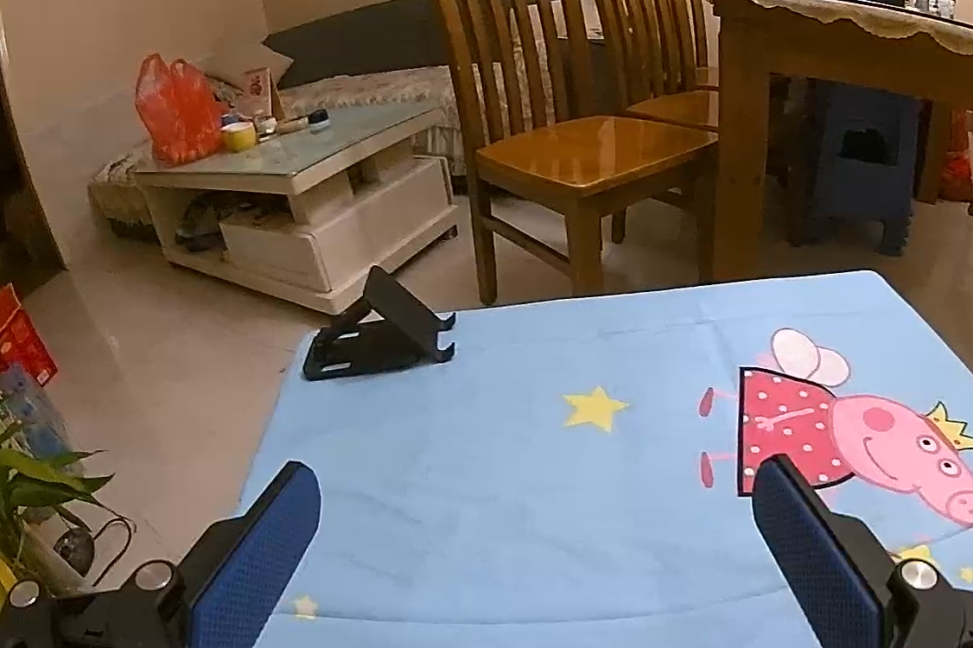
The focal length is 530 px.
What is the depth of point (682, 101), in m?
1.36
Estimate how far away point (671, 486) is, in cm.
33.1
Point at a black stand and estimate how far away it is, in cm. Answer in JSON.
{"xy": [353, 346], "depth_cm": 48.3}
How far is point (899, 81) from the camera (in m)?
0.67
